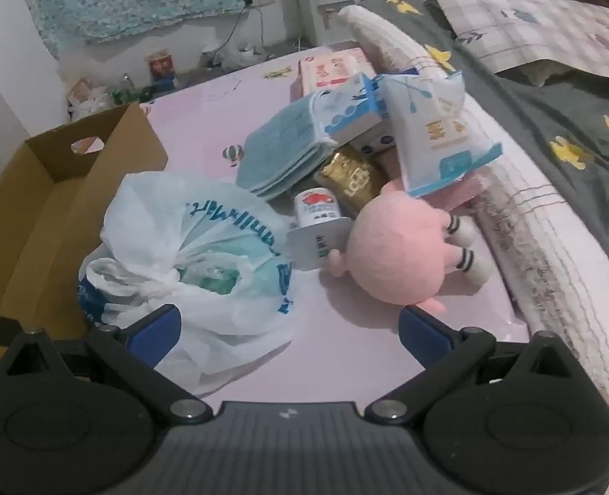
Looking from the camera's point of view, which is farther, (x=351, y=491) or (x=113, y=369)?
(x=113, y=369)

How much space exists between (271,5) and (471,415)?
1.916 metres

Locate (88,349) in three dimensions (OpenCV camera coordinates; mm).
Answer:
(-58, 28, 76)

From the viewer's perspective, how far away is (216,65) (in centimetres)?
163.9

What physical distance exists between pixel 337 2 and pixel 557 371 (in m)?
1.717

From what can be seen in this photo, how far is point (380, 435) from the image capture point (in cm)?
5.2

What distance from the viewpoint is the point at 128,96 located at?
64.06 inches

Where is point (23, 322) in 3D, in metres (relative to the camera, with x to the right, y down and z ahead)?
(-0.418, 0.116, 0.376)

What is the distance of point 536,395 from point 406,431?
30 mm

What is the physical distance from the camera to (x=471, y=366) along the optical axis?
0.073 m

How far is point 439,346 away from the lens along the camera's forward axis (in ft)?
0.324

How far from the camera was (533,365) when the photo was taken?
69mm

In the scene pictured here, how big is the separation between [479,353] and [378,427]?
41 millimetres

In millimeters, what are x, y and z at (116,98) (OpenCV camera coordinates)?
(-1069, -850, 1615)

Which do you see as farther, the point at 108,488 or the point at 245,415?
the point at 245,415

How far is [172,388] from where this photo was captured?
6.3 cm

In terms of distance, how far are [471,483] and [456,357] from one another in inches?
1.63

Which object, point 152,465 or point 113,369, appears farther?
point 113,369

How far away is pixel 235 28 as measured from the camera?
1519 millimetres

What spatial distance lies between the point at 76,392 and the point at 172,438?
0.025 meters
